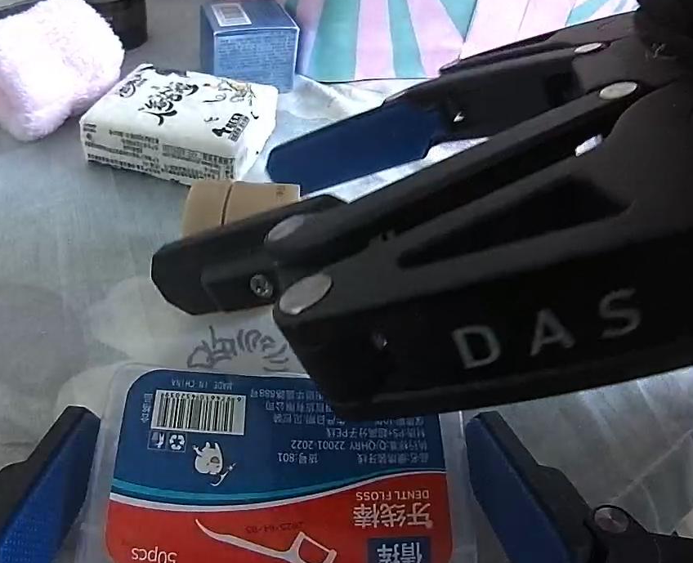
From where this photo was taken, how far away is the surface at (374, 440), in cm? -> around 10.9 centimetres
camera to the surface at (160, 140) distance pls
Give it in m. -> around 0.172 metres
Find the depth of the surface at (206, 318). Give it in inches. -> around 5.7 inches
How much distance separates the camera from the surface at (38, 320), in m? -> around 0.135 metres
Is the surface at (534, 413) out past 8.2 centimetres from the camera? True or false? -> true
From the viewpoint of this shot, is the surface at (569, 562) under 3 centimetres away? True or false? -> false
